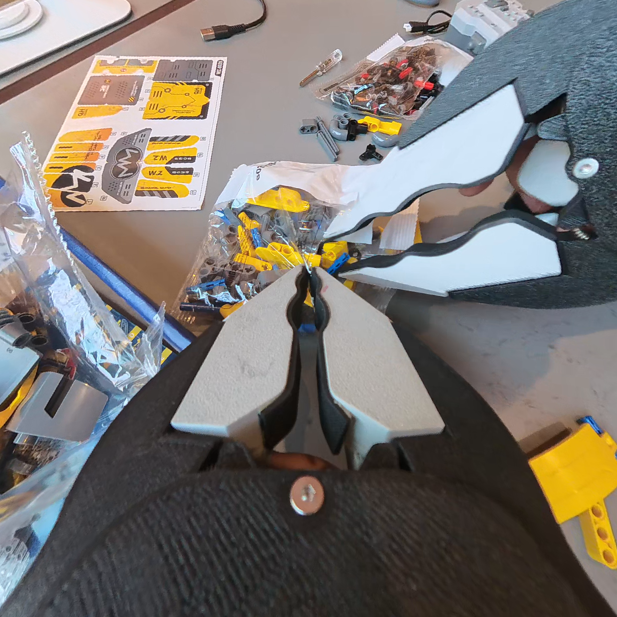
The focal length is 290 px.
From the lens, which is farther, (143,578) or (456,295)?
(456,295)

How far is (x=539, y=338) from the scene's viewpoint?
17.2 cm

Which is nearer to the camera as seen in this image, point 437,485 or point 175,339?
point 437,485

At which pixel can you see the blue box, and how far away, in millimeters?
[121,287], 119 millimeters

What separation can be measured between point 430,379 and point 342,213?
10.2cm

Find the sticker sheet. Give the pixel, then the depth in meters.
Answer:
(133, 133), 0.233 meters

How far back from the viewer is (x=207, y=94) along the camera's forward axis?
0.826 ft

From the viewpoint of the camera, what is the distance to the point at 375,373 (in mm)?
78

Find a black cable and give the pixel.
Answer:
(263, 9)

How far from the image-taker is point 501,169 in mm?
100

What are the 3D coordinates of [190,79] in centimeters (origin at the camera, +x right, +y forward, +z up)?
(-11.0, 25.9, 21.6)

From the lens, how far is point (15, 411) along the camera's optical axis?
128 millimetres

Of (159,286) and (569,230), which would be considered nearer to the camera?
(569,230)

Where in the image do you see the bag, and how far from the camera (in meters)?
(264, 246), 0.167 meters

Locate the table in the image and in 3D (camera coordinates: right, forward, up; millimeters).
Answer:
(301, 21), at (-7, 297, 314)

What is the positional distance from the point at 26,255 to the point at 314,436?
0.479 ft

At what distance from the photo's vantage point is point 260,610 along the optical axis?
41 mm

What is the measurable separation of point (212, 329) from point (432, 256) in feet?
0.320

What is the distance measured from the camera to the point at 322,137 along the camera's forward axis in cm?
22.6

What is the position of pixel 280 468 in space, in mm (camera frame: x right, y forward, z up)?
(-14, 144, -78)

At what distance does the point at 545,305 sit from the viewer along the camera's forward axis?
0.110 m

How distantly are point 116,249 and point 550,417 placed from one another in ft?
0.922
